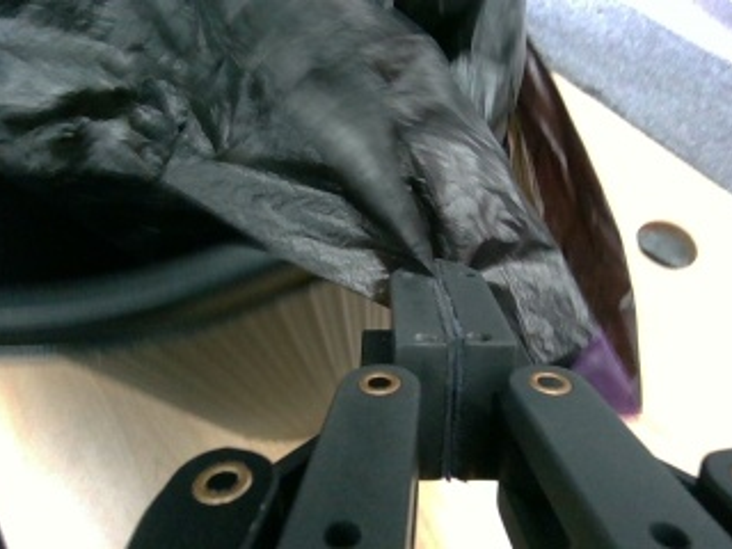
does the point at (680,316) sit further than 210 millimeters away from the lens
A) No
B) Yes
B
depth of the point at (694,449)
A) 651 millimeters
B) 461 millimeters
C) 327 millimeters
D) 232 millimeters
C
Depth to the point at (78,383), please.
A) 377 millimeters
B) 210 millimeters
A
What's the depth of the point at (161,465) in this frame?
A) 343 millimeters
B) 230 millimeters
C) 155 millimeters
A
